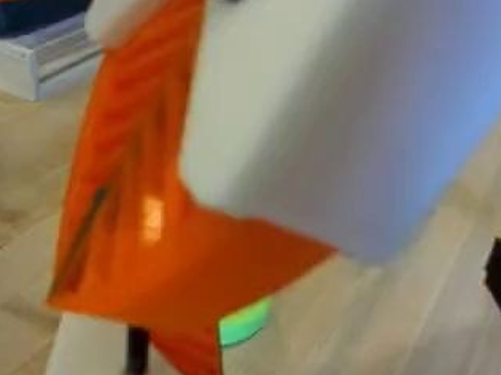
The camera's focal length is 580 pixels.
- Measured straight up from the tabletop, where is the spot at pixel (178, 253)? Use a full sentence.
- Relative to the tabletop, the height of the spot at pixel (178, 253) is 23.1 centimeters.
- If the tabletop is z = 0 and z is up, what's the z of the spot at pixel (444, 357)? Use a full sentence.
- Measured up from the tabletop, the spot at pixel (444, 357) is at 0.0 centimeters.
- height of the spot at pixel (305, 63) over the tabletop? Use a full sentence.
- The spot at pixel (305, 63) is 26.1 centimeters above the tabletop.
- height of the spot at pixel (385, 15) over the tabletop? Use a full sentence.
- The spot at pixel (385, 15) is 26.6 centimeters above the tabletop.
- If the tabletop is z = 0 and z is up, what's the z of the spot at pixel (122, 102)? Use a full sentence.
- The spot at pixel (122, 102) is 23.1 centimeters above the tabletop.
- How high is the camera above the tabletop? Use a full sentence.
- The lens's height over the tabletop is 28.2 centimeters.
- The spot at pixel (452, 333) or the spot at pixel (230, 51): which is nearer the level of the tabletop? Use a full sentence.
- The one that's lower is the spot at pixel (452, 333).
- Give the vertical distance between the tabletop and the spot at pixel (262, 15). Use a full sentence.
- The spot at pixel (262, 15) is 26.3 centimeters above the tabletop.
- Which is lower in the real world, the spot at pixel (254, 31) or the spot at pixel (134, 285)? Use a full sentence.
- The one that's lower is the spot at pixel (134, 285).
